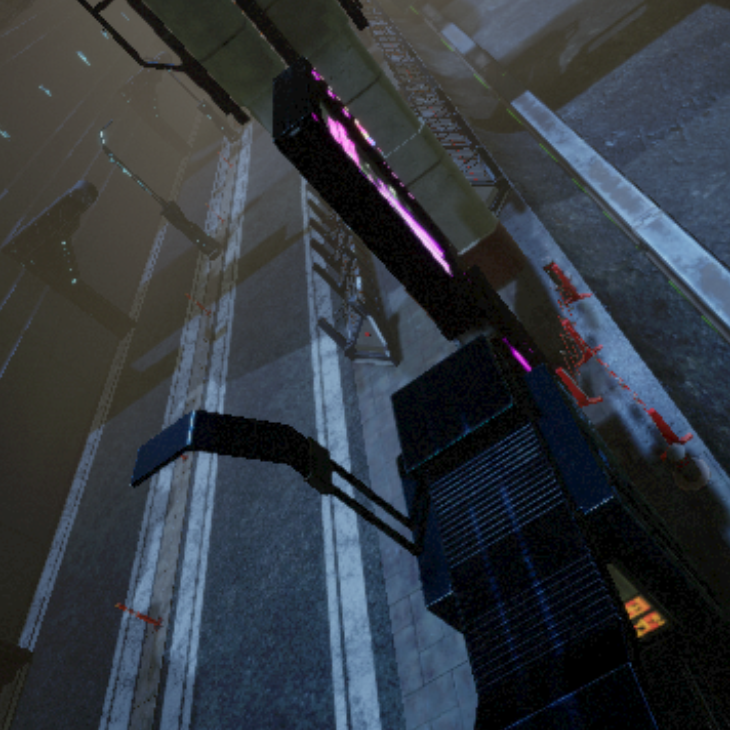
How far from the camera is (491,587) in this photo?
16.6 ft

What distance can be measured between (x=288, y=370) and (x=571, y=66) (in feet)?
40.6

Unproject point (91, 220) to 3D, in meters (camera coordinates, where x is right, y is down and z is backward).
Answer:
(-11.10, -6.10, -27.37)

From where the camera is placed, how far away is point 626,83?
52.6 feet

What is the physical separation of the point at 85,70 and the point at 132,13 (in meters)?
15.0

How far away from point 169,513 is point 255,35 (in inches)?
410

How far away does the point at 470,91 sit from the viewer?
69.7ft

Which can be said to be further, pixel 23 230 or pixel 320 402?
pixel 23 230

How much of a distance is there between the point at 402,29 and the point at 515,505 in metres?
28.9

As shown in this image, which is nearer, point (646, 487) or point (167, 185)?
point (646, 487)

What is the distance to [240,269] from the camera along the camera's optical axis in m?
21.9

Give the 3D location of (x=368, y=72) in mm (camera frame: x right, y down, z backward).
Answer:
(56, -4624, -9812)

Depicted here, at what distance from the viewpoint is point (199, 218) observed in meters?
28.5

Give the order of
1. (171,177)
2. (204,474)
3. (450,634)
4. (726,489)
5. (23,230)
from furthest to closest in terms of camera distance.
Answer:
(171,177) > (23,230) > (204,474) > (450,634) > (726,489)

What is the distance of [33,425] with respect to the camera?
20.0 meters

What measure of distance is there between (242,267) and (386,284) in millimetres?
7898

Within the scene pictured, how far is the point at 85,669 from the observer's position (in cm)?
1411

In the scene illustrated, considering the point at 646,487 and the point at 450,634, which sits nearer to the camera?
the point at 646,487

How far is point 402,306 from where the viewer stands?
14504mm

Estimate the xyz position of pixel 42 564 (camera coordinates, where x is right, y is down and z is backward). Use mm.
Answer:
(-7888, 4750, -17943)

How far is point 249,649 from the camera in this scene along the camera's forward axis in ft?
37.8

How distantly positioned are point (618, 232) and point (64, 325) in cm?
1846

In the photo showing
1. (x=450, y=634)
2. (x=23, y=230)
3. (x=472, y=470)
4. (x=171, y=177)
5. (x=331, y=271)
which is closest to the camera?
(x=472, y=470)
